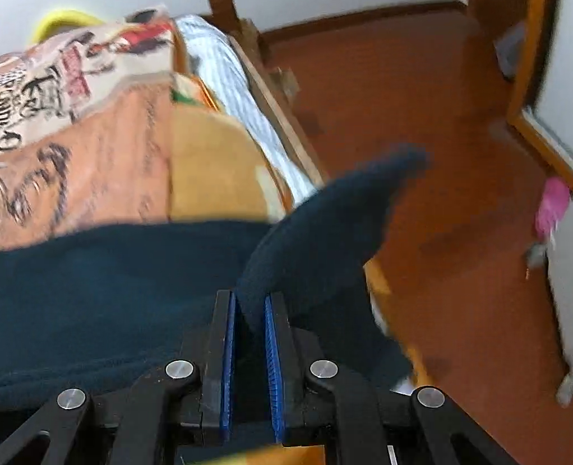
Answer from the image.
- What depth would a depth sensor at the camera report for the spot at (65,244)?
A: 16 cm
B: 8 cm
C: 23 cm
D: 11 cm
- C: 23 cm
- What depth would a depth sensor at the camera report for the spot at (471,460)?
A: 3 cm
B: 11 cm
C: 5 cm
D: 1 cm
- C: 5 cm
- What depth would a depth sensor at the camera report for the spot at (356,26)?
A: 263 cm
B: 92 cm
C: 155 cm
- C: 155 cm
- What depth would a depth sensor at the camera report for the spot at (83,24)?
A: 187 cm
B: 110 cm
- B: 110 cm
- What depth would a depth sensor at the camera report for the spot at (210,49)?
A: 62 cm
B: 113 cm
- A: 62 cm
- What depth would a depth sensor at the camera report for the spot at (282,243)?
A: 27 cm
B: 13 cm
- B: 13 cm
